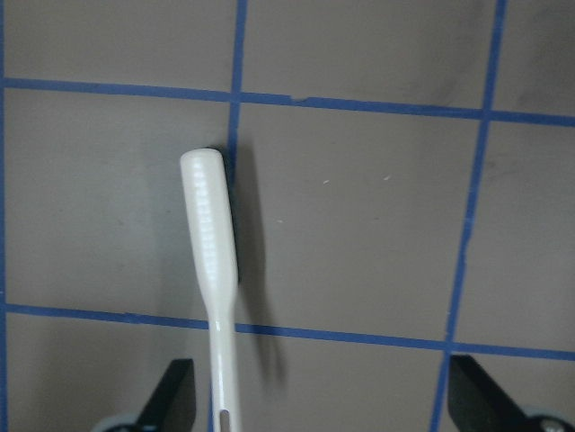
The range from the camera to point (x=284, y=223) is 42 cm.
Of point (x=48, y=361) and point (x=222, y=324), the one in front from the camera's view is point (x=222, y=324).
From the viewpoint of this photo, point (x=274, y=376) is 45 cm away.
